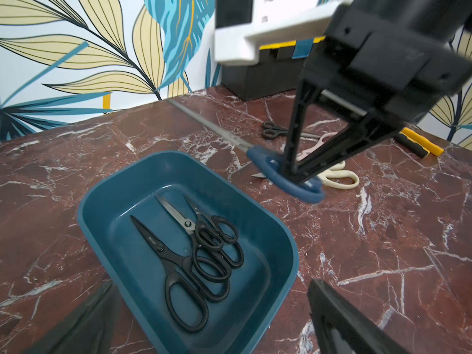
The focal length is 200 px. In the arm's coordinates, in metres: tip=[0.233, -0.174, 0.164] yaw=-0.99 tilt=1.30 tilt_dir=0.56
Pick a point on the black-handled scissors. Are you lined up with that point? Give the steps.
Black-handled scissors: at (171, 259)
Going straight down, the gripper lands at: (205, 349)
Gap right in the image ≈ -0.046 m
Gap up in the image ≈ 0.083 m
Image right, in the arm's axes = (cos(yaw), sin(yaw)) = (cos(-0.99), sin(-0.99)) = (0.549, -0.836)
Image up, in the arm's axes = (-sin(yaw), cos(yaw)) = (0.836, 0.549)
Move = gap right × image right + gap up × image up = -0.046 × (0.549, -0.836) + 0.083 × (0.836, 0.549) = (0.044, 0.084) m
Target = tip + move = (0.233, -0.174) + (0.044, 0.084) = (0.277, -0.090) m
Length of the move = √(0.044² + 0.084²) = 0.095 m
Lined up (within 0.02 m)? 0.095 ≥ 0.02, so no
